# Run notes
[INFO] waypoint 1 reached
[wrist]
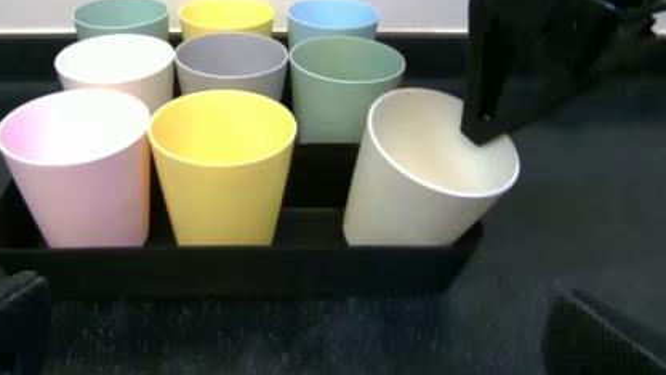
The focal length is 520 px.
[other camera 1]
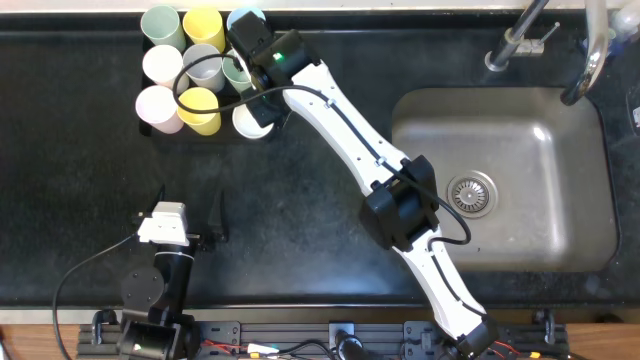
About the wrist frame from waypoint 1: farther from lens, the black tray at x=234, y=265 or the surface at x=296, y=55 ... the surface at x=296, y=55
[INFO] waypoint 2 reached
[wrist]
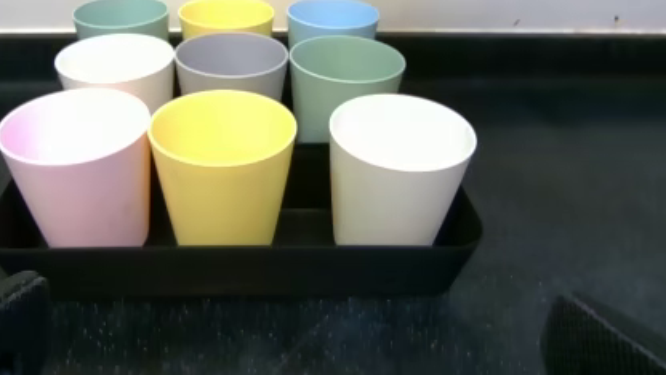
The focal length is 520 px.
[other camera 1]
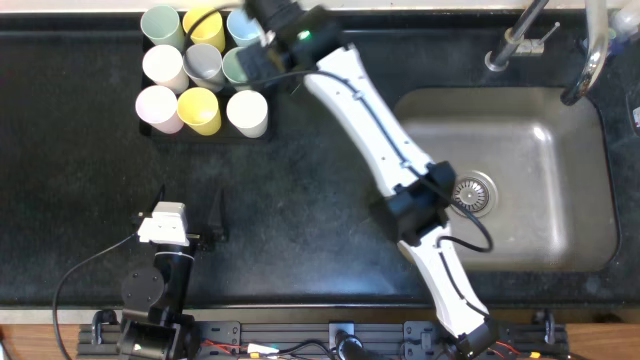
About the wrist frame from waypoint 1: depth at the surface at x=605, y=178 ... 42.2 cm
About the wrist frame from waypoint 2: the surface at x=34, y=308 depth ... 9.5 cm
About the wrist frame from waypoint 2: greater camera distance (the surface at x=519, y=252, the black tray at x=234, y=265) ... the surface at x=519, y=252
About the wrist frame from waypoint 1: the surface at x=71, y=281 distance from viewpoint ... 26.2 cm
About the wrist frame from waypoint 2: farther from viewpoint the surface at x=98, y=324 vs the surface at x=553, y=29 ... the surface at x=553, y=29
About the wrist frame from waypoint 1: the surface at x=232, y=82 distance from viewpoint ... 30.5 cm
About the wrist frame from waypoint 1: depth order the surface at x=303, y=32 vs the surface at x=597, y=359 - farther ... the surface at x=303, y=32
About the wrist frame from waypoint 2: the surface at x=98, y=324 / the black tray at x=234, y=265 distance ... 7.8 cm
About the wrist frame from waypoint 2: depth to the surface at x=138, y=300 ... 27.8 cm
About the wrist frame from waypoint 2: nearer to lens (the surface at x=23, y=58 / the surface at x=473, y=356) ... the surface at x=473, y=356
